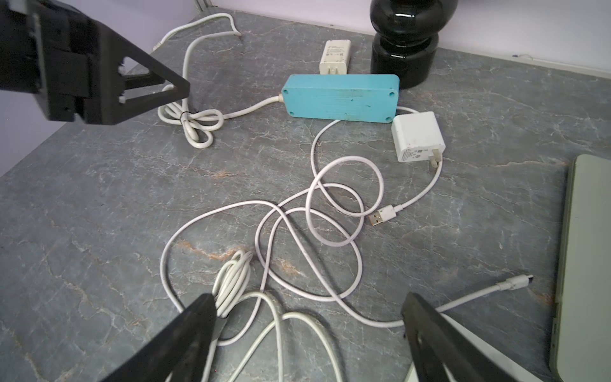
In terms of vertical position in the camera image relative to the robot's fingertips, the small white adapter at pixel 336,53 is further up.
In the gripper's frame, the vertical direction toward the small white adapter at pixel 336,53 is up.
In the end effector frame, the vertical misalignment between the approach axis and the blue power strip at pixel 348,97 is 6.0 cm up.
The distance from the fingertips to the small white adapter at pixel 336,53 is 35.2 cm.
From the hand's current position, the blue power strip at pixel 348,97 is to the right.
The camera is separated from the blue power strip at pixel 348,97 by 27.6 cm.
